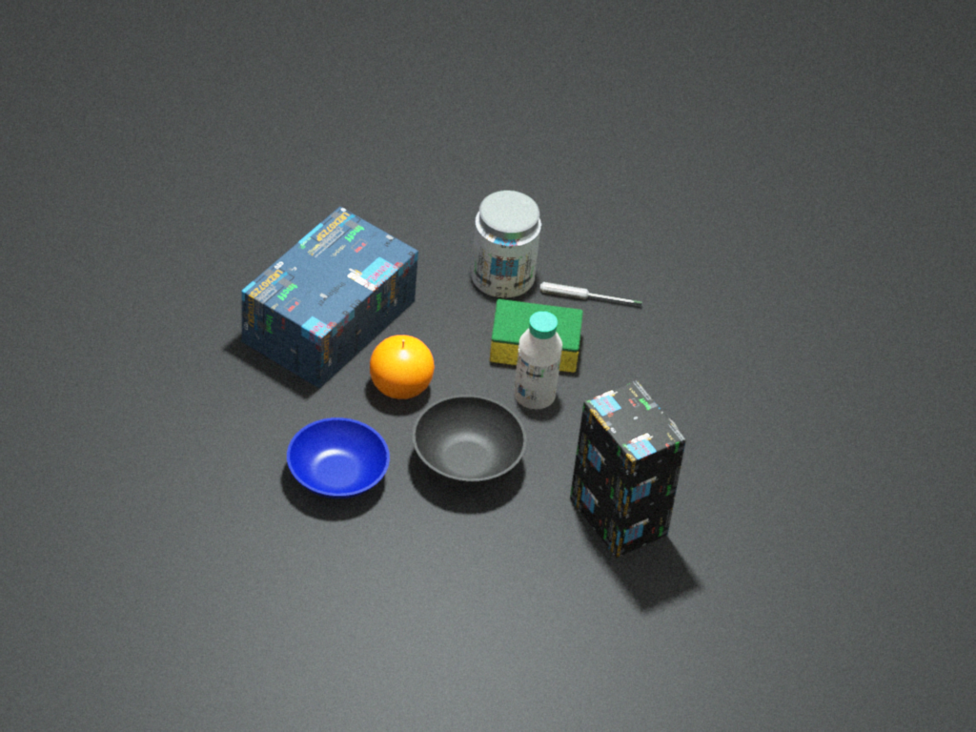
The bowl near (337, 457) and the box near (329, 296): distance? 0.19 m
The point at (916, 538) and the bottle near (538, 362): distance? 0.45 m
The point at (760, 256) and the jar near (505, 244): distance? 0.34 m
The point at (459, 314) and the point at (628, 529): distance? 0.39 m
The point at (96, 300) and the point at (334, 643): distance? 0.55 m
